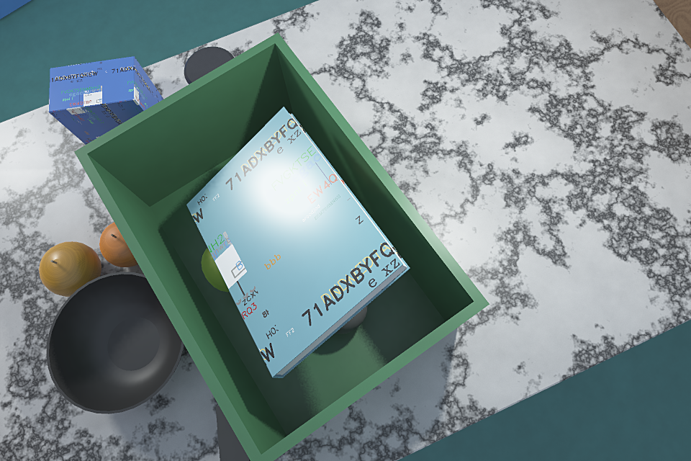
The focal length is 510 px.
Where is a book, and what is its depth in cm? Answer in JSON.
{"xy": [291, 243], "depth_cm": 51.0}
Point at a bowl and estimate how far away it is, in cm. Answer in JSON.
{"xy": [112, 344], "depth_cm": 64.8}
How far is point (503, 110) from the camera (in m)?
0.733
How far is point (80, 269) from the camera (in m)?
0.626
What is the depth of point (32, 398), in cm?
63.6
